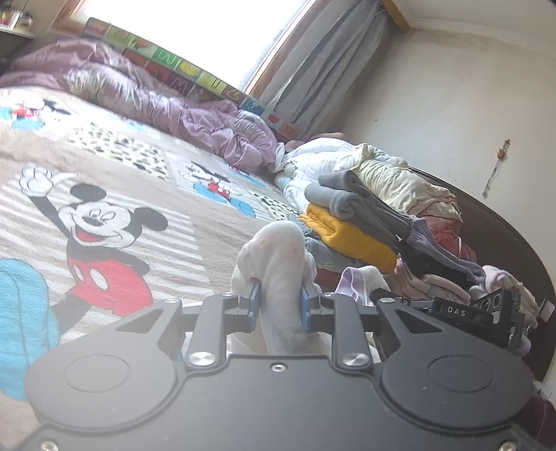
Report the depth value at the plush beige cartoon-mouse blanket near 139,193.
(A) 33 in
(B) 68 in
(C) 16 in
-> C
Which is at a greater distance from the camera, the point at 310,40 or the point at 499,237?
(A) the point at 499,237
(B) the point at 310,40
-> B
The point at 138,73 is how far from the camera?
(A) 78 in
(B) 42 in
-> B
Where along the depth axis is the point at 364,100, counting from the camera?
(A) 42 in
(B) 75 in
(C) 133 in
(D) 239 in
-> B
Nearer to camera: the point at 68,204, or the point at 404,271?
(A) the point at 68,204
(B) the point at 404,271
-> A
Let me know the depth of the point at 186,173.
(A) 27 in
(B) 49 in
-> A
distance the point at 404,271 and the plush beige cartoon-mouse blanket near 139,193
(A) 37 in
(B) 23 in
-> B
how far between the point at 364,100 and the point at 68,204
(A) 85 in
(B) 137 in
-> A
